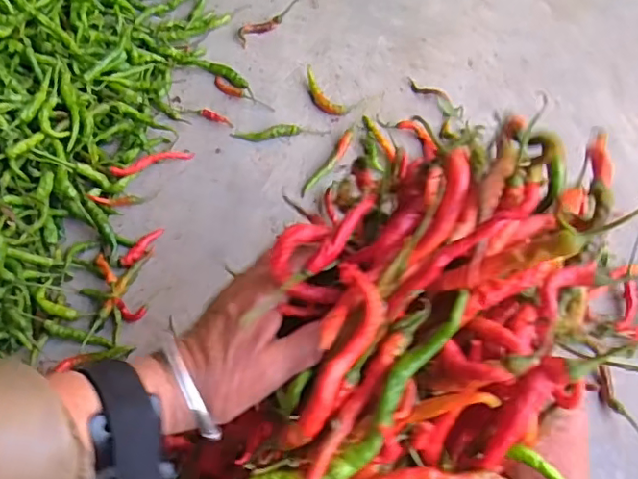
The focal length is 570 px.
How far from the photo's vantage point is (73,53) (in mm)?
655

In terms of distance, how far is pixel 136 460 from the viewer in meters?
0.269

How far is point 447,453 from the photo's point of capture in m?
0.309

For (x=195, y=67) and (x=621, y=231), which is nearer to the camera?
(x=621, y=231)

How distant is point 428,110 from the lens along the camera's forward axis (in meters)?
0.732

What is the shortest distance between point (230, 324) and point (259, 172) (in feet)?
1.245

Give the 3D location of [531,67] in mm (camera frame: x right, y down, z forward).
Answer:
(288, -232, 786)

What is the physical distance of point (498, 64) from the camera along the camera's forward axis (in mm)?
782

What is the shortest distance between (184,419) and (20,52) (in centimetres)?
52.7

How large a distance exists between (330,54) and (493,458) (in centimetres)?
60.4

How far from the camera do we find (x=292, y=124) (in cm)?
70.0

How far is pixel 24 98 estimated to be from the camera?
1.978 ft

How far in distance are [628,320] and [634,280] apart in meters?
0.047

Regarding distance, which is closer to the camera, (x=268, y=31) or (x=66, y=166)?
(x=66, y=166)

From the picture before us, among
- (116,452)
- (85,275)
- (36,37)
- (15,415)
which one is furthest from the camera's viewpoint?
(36,37)

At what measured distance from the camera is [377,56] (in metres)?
0.772

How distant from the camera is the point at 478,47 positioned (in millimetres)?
797

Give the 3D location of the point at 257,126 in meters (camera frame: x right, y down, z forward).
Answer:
(-0.075, -0.136, 0.690)

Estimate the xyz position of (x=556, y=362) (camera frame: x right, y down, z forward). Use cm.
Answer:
(11.0, 5.7, 27.0)

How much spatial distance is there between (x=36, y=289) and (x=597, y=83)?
0.735 meters

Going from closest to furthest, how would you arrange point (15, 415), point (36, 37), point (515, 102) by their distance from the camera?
point (15, 415)
point (36, 37)
point (515, 102)

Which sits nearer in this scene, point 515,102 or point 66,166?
point 66,166

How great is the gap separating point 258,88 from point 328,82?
90mm
